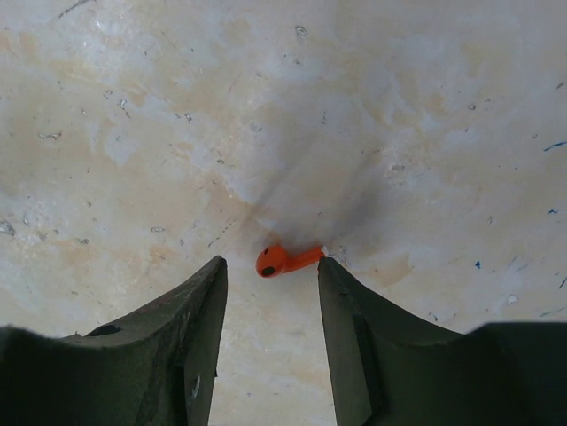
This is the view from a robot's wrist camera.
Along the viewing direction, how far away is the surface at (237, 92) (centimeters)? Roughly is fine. 14 centimeters
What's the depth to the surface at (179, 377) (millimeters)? 77 millimeters
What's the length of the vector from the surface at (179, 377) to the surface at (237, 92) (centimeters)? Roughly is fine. 10 centimeters
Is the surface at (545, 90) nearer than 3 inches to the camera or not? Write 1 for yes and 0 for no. 0
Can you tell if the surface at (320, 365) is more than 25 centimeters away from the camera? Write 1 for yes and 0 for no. 0
